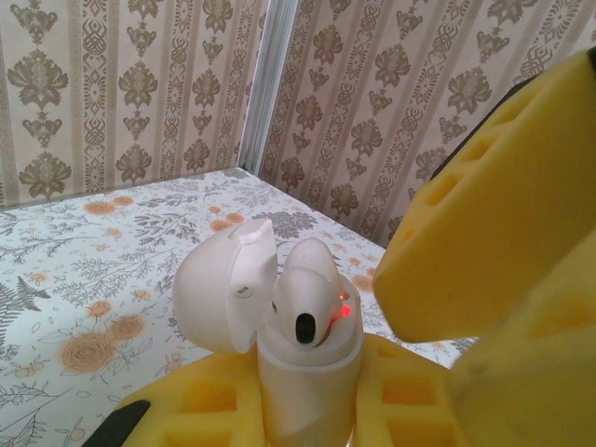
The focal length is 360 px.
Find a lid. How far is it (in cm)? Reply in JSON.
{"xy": [224, 279], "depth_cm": 6.2}
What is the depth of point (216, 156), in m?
0.803
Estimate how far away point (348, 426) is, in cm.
6.9
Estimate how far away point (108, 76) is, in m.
0.536
